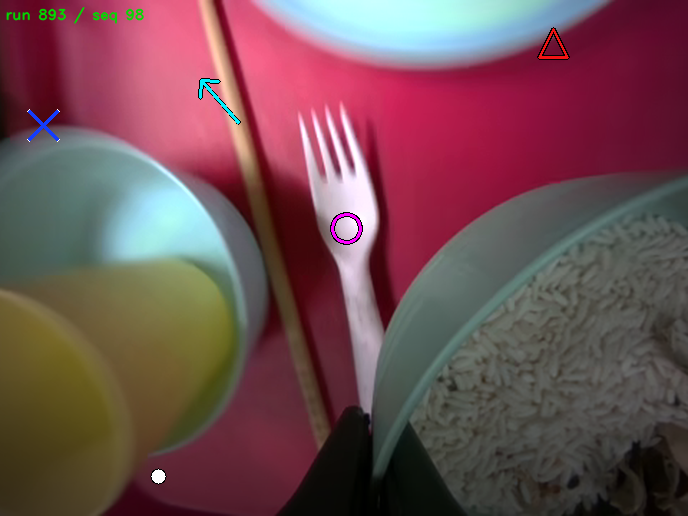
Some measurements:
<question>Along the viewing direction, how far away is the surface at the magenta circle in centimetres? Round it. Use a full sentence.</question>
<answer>The surface at the magenta circle is at a depth of 19 cm.</answer>
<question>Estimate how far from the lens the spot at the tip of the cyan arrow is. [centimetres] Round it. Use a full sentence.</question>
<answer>The spot at the tip of the cyan arrow appears at a camera distance of 19 cm.</answer>
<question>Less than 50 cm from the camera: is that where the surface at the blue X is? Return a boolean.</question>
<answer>true</answer>
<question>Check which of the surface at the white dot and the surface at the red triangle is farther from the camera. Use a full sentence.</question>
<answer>Seen from the camera, of the surface at the white dot and the surface at the red triangle the further one is the surface at the white dot.</answer>
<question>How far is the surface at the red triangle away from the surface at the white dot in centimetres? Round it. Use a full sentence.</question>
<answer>The surface at the white dot lies at a distance from the surface at the red triangle of about 27 cm.</answer>
